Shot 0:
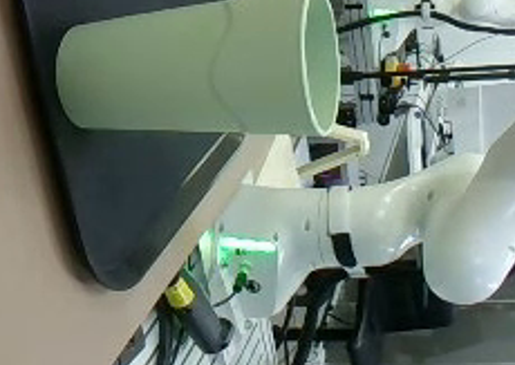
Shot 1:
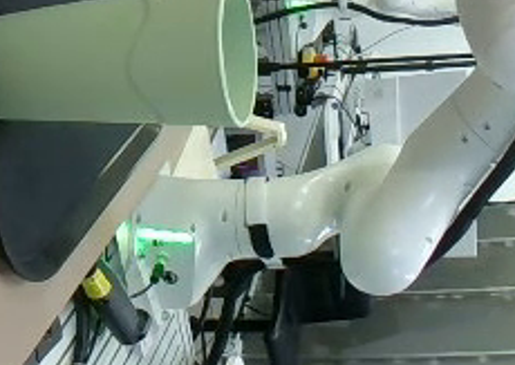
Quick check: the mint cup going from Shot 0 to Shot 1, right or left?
left

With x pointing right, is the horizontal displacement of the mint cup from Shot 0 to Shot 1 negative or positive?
negative

